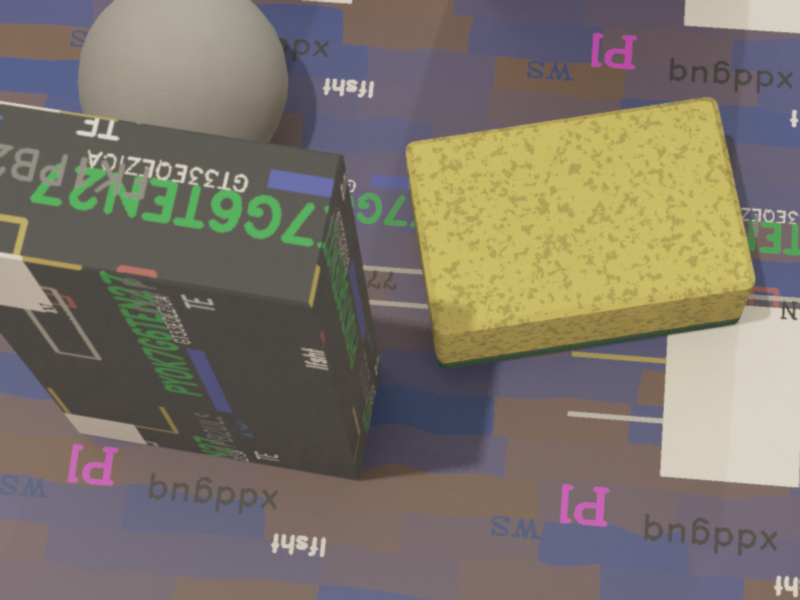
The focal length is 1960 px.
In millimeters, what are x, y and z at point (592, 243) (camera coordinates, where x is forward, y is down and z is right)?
(598, -17, 59)

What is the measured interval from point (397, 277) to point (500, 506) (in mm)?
83

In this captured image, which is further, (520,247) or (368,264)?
(368,264)

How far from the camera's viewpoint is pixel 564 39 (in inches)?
26.13

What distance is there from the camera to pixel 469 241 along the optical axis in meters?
0.600

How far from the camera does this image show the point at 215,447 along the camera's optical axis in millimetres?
610

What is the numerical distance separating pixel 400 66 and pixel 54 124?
0.218 meters

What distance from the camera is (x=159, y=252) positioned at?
17.87 inches

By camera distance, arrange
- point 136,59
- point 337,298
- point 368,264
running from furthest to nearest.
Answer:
point 368,264 → point 136,59 → point 337,298

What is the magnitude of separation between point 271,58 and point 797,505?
215 millimetres

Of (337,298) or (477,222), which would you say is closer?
(337,298)

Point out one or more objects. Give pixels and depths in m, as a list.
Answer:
- ball [186, 67]: 0.595 m
- sponge [578, 232]: 0.600 m

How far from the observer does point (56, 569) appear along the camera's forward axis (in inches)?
24.19

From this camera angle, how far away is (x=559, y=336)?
0.612m

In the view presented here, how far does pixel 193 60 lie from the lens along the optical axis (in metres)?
0.595

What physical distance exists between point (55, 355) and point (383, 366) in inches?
5.11

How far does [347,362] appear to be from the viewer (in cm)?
53.7

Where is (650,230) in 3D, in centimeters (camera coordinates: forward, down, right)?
(59.9, -2.1, 7.6)
